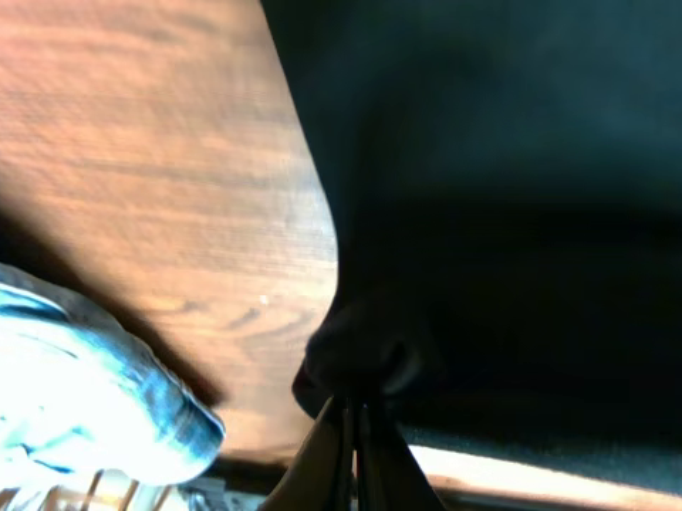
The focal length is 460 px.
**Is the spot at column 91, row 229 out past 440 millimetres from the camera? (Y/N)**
N

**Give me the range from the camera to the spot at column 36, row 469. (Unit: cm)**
around 34.2 centimetres

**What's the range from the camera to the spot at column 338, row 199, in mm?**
around 206 millimetres

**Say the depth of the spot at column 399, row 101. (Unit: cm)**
around 17.5 centimetres

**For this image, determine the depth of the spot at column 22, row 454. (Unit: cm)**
around 33.2 centimetres

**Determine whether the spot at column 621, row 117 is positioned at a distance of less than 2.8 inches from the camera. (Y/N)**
N

